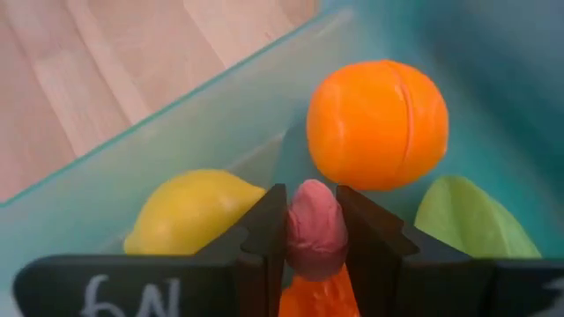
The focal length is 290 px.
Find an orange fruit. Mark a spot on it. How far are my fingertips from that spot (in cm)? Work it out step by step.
Where the fingertips would meet: pixel (308, 204), depth ≈ 10.9 cm
Orange fruit: pixel (377, 124), depth ≈ 10.0 cm
Ahead = object depth - fingertip depth = 10.0 - 10.9 = -0.9 cm
Right of the fingertips ≈ 2.4 cm
Down from the fingertips ≈ -3.0 cm
Straight-line distance = sqrt(ahead^2 + right^2 + down^2) = sqrt((-0.9)^2 + 2.4^2 + (-3.0)^2) = 3.9 cm
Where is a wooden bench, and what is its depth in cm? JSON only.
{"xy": [106, 71], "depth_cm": 16.2}
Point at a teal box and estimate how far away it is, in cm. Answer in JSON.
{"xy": [220, 114], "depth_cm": 15.5}
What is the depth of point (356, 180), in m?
0.112
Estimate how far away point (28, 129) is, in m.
0.155
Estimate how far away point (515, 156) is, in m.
0.135
